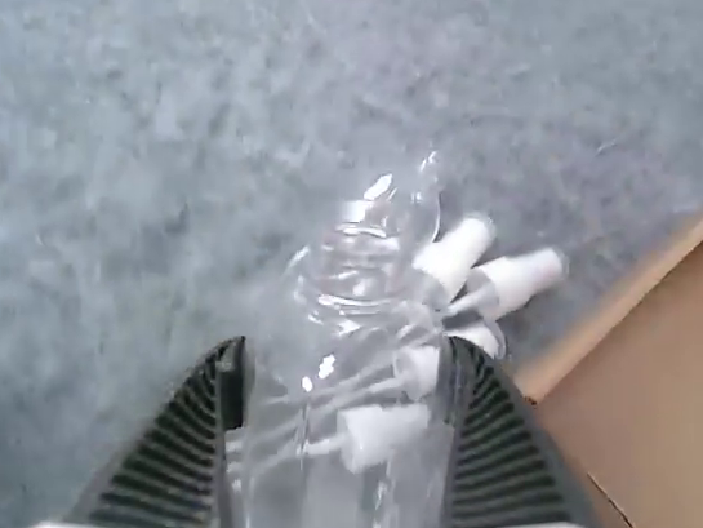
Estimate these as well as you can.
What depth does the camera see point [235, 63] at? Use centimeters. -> 28.5 centimeters
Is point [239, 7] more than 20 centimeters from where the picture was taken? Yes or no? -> yes
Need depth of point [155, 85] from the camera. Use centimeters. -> 27.4 centimeters
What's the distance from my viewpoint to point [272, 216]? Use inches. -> 10.2 inches
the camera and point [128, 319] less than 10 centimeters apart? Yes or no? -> no
